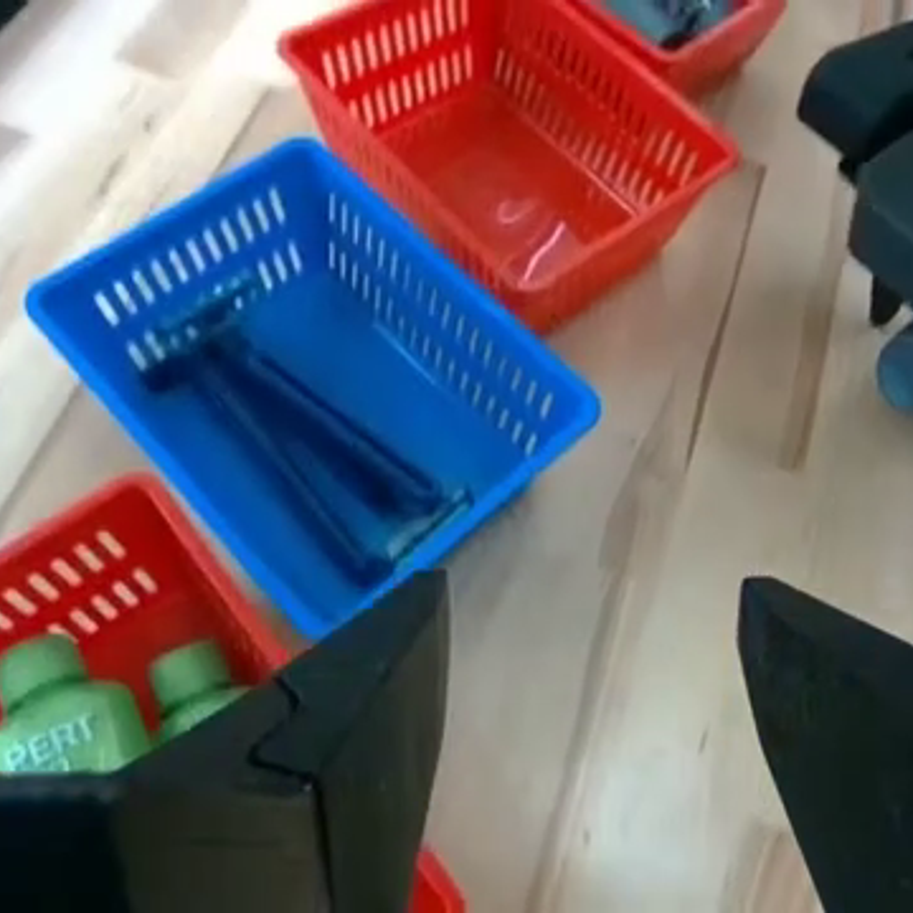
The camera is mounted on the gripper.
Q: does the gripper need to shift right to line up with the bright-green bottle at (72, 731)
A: no
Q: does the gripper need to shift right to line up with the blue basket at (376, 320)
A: no
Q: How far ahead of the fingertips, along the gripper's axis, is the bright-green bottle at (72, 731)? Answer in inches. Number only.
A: 3.4
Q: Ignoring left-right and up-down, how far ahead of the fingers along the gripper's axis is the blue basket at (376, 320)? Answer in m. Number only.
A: 0.234
